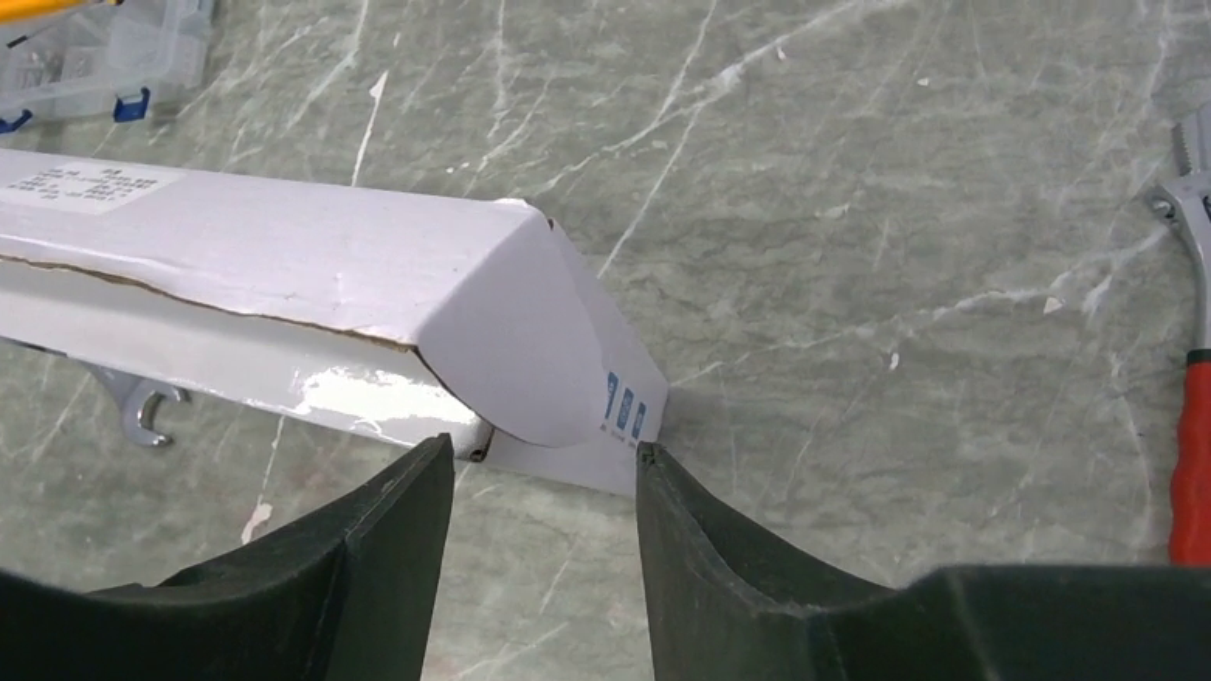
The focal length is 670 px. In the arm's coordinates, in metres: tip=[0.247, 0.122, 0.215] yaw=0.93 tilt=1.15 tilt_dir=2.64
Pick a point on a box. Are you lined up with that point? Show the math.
Box: at (396, 317)
Where the gripper would land if it went straight down: (540, 453)
Offset right in the picture ≈ -0.013 m
Offset up in the picture ≈ 0.019 m
Picture right, in the arm's axes = (cos(yaw), sin(yaw)) = (cos(0.93), sin(0.93)) = (0.598, 0.802)
Picture up, in the arm's axes = (-sin(yaw), cos(yaw)) = (-0.802, 0.598)
Move = offset right × picture right + offset up × picture up = -0.013 × (0.598, 0.802) + 0.019 × (-0.802, 0.598) = (-0.023, 0.001) m
Goal = tip + move = (0.247, 0.122) + (-0.023, 0.001) = (0.224, 0.123) m
Length of the move = √((-0.023)² + 0.001²) = 0.023 m
Lined up (within 0.02 m)? 0.023 ≥ 0.02, so no
